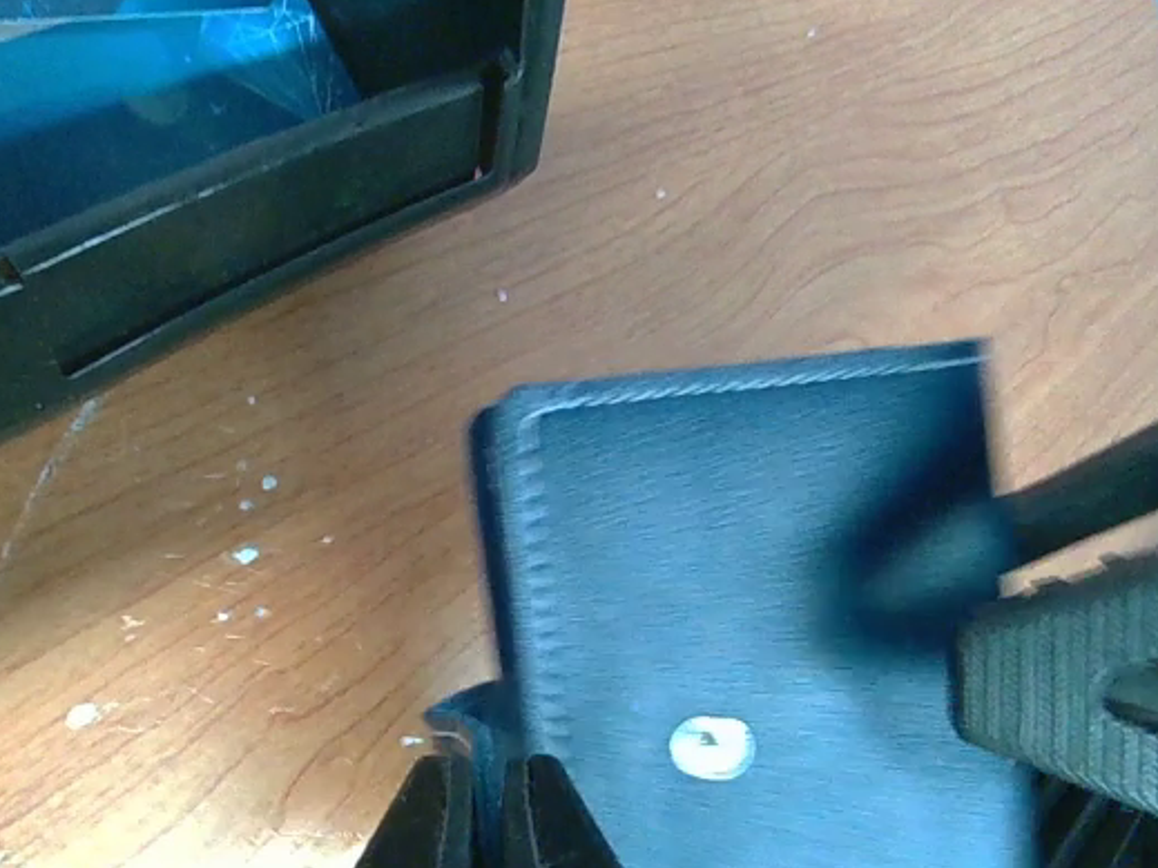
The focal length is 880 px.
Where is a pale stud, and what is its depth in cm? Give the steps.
Location: (712, 748)
Edge pixels: (668, 749), (755, 749)
Apparent size = 755 - 668 = 87 px
Physical size: about 1.2 cm
Distance from the camera = focal length * physical size / apparent size = 880 * 1.2 / 87 = 12.1 cm
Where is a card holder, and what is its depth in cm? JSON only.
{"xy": [746, 623], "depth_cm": 11.5}
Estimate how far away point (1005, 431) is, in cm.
31.7
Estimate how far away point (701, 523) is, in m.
0.113
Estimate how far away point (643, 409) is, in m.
0.111
